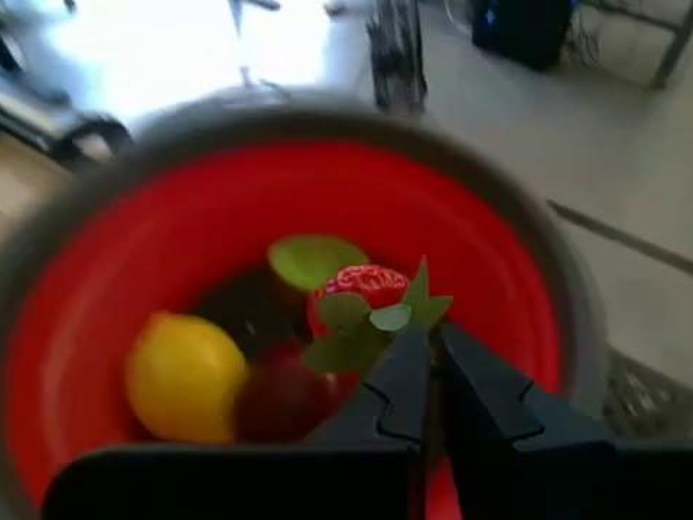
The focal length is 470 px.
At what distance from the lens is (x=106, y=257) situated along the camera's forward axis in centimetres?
19.2

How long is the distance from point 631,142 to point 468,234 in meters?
2.221

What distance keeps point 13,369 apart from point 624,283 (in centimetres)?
165.5

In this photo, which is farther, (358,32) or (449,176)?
(358,32)

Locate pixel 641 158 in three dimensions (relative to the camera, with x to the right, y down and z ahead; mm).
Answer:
(1284, -444, 1907)

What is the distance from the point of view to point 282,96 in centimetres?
22.5

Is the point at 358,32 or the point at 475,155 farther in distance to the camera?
the point at 358,32

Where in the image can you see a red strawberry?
(360, 286)

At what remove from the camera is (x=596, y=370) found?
0.127 meters

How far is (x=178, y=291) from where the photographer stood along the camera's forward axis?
21.6cm

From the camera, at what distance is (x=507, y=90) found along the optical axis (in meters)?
2.258

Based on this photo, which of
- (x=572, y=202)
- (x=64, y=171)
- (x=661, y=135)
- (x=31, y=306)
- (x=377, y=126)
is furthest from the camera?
(x=661, y=135)

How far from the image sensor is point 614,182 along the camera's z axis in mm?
1796

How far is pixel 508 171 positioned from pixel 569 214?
5.486 feet

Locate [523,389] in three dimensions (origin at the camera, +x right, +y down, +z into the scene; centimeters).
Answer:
(2.7, 2.0, 6.9)

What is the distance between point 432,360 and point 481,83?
2.496 metres

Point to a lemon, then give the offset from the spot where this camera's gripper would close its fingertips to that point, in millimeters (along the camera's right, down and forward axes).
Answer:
(182, 371), offset (-81, 22, 71)

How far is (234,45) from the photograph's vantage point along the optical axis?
2535mm

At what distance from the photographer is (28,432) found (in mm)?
138
